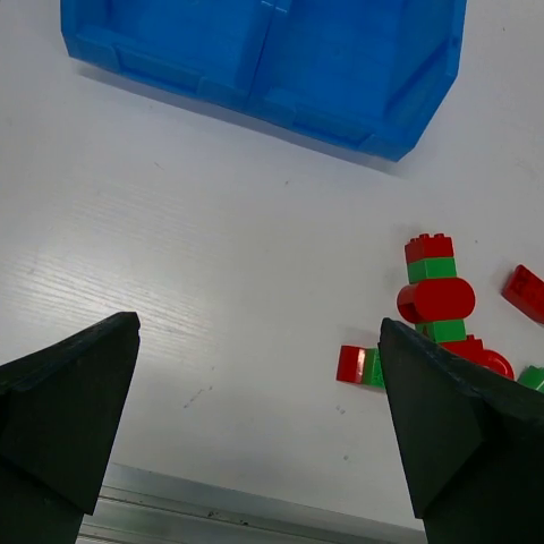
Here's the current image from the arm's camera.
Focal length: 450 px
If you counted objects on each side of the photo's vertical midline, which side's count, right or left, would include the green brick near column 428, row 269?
right
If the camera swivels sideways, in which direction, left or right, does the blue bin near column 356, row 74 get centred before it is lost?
right
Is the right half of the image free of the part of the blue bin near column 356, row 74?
no
